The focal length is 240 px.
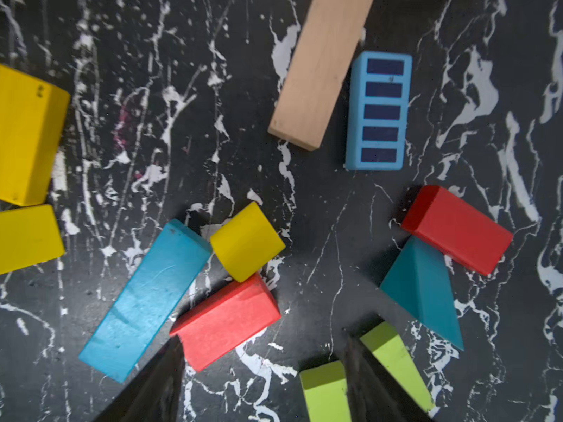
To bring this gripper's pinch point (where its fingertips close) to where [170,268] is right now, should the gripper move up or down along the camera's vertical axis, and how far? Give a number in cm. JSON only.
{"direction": "up", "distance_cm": 2.2}

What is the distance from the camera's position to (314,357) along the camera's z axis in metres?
0.165

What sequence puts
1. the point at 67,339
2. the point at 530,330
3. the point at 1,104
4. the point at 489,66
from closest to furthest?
the point at 1,104
the point at 67,339
the point at 489,66
the point at 530,330

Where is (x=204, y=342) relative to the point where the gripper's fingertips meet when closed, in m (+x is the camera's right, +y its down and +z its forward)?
(-0.039, 0.020, 0.041)

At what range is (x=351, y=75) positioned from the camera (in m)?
0.141

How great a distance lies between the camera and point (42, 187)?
12.0 cm

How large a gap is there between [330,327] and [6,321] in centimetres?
20.1

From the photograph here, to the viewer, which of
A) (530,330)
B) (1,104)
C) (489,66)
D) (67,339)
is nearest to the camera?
(1,104)

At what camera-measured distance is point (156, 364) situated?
68 mm

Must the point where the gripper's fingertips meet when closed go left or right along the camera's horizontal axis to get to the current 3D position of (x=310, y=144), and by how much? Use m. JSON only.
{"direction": "right", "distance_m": 0.022}

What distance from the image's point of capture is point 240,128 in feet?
0.453

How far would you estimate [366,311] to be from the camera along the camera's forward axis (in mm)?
167

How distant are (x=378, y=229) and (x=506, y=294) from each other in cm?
11.2

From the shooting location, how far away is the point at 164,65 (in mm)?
127

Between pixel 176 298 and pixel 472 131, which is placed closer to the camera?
pixel 176 298

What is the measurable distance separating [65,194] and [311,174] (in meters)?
0.143

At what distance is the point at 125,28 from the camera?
122mm

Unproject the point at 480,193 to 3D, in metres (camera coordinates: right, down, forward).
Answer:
(0.133, -0.011, 0.169)

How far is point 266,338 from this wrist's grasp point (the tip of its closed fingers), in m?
0.069

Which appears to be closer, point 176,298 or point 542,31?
point 176,298

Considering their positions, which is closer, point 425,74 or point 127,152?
point 127,152

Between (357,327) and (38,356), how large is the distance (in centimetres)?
20.5

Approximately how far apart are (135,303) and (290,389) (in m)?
0.117

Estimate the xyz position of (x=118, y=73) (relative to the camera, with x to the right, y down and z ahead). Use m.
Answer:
(-0.090, -0.070, 0.124)

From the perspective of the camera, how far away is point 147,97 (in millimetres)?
128

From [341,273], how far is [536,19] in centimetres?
18.9

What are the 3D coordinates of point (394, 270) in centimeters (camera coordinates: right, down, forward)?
(7.4, 3.7, 16.1)
